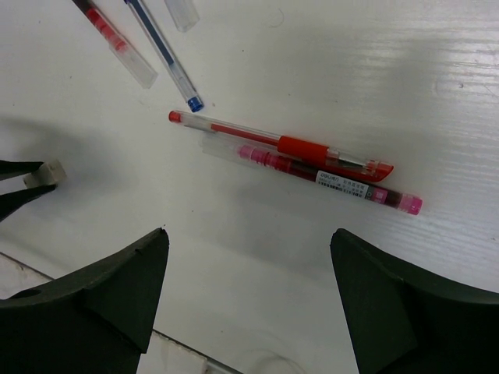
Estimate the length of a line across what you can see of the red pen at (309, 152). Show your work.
Physical span ~ 14.5 cm
Edge pixels: (171, 111), (386, 175)
Span in the image = sqrt((386 - 171)**2 + (175 - 111)**2) = 224 px
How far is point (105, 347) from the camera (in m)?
0.083
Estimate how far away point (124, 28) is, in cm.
21.3
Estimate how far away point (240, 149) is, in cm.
20.0
